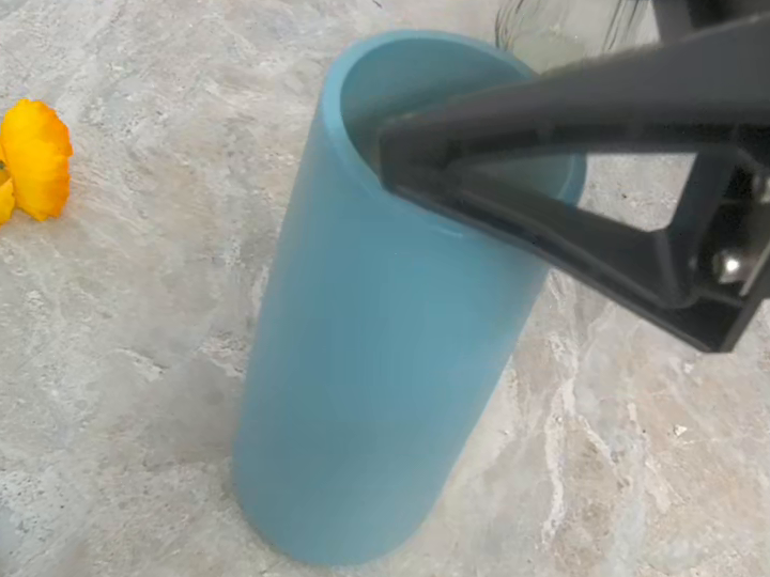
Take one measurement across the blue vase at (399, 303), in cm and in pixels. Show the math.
Actual span ≈ 7.5 cm
Edges: (273, 267), (517, 337)
Span in pixels = √((517 - 273)² + (337 - 267)²) = 254 px
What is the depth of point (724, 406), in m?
0.43
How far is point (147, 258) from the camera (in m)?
0.39
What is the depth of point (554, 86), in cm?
12.9
